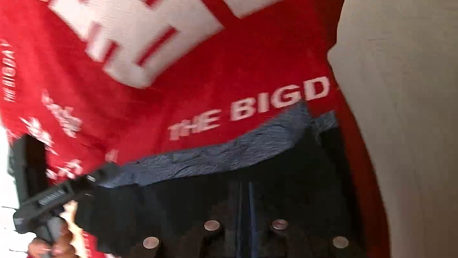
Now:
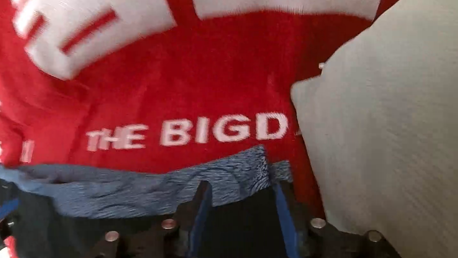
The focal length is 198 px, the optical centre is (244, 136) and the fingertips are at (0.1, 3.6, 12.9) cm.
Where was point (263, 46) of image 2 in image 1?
[294, 26]
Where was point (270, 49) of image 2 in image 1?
[301, 28]
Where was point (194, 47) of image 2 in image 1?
[243, 41]
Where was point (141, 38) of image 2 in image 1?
[201, 42]
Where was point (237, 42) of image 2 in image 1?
[273, 29]
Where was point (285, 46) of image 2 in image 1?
[310, 23]
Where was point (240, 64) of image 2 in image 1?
[282, 45]
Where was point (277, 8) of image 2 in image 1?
out of view
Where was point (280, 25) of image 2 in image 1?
[298, 7]
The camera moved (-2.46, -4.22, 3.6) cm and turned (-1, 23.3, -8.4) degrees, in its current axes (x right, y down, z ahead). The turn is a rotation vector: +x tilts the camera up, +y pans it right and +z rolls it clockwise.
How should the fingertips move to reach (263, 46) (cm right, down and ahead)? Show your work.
Match in image 1: (294, 26)
Lens distortion: too large to triangulate
Depth ~ 16.8 cm
Right of the camera ~ 1.8 cm
Down from the camera ~ -8.3 cm
From the fingertips = (right, down, depth) - fingertips = (1.8, -8.3, 16.8) - (0.1, 3.6, 12.9) = (1.7, -11.9, 3.9) cm
Between the fingers? no
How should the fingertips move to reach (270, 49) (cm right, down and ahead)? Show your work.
Match in image 1: (301, 28)
Lens distortion: too large to triangulate
Depth ~ 17.0 cm
Right of the camera ~ 2.5 cm
Down from the camera ~ -8.1 cm
From the fingertips = (right, down, depth) - fingertips = (2.5, -8.1, 17.0) - (0.1, 3.6, 12.9) = (2.4, -11.7, 4.1) cm
Between the fingers? no
